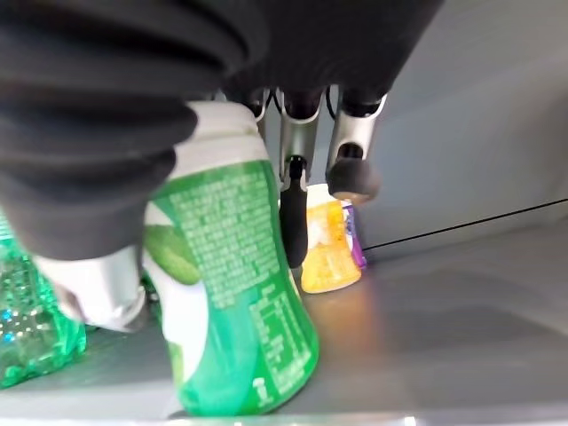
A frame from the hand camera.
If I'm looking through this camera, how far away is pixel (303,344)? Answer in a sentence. Measured from the camera, pixel (303,344) is 0.094 m away.
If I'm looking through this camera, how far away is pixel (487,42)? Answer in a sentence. Measured from the camera, pixel (487,42) is 0.319 m away.
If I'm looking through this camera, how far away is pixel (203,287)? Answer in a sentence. Measured from the camera, pixel (203,287) is 0.082 m away.
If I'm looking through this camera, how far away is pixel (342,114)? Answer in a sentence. Measured from the camera, pixel (342,114) is 0.121 m away.
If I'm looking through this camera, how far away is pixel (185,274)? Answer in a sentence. Measured from the camera, pixel (185,274) is 0.080 m away.
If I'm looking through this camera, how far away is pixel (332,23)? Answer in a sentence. Measured from the camera, pixel (332,23) is 0.058 m away.
